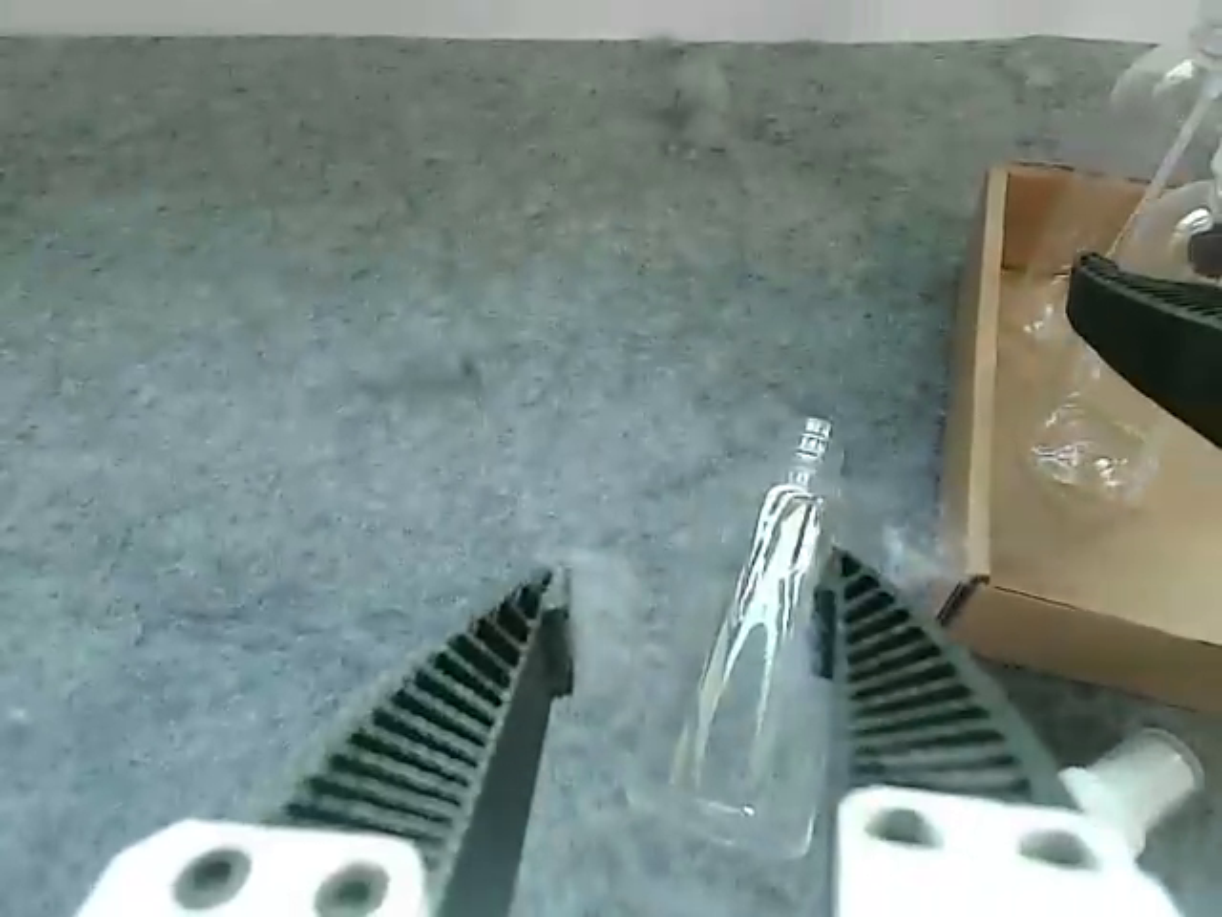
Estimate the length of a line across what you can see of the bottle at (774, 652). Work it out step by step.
Physical span ≈ 11.4 cm
Edges: (710, 837), (839, 465)
Span in pixels = √((839 - 710)² + (837 - 465)²) = 394 px
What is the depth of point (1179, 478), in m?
0.255
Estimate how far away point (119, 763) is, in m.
0.225
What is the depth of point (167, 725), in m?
0.230
